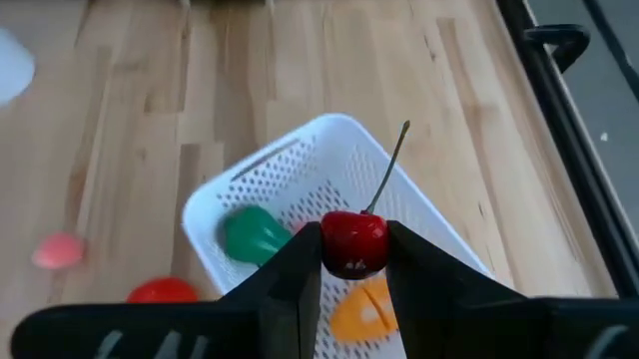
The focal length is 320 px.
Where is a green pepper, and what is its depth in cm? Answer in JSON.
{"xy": [256, 235], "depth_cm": 26.0}
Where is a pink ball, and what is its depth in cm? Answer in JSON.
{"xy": [58, 253], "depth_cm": 26.0}
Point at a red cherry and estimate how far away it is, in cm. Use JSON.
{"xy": [167, 289], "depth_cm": 24.3}
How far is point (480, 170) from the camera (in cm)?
34.2
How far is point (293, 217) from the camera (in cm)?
30.6
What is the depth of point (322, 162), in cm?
30.9
